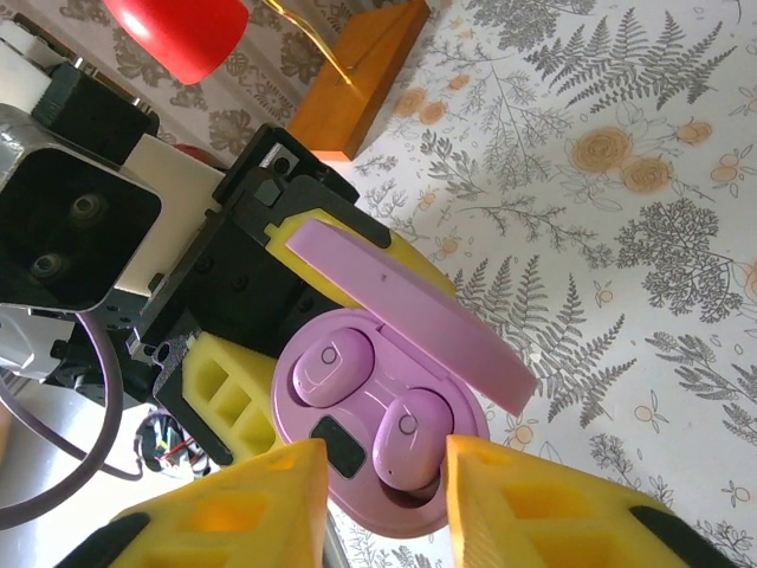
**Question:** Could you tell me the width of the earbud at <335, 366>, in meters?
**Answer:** 0.015 m

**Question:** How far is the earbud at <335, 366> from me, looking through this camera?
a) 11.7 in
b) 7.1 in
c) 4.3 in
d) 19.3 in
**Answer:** c)

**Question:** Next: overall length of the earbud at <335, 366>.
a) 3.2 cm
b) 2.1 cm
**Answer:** b)

